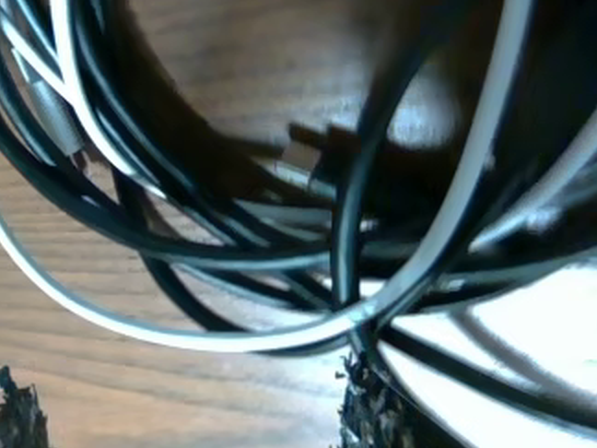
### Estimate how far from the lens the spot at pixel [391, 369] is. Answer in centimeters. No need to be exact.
14cm.

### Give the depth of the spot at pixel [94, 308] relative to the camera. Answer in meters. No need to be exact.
0.14m.

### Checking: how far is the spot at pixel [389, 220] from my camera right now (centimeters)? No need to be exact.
12cm.

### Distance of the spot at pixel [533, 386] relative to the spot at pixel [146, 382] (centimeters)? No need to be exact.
10cm.

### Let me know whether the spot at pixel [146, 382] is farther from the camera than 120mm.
Yes.

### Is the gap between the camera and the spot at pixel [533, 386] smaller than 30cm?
Yes.

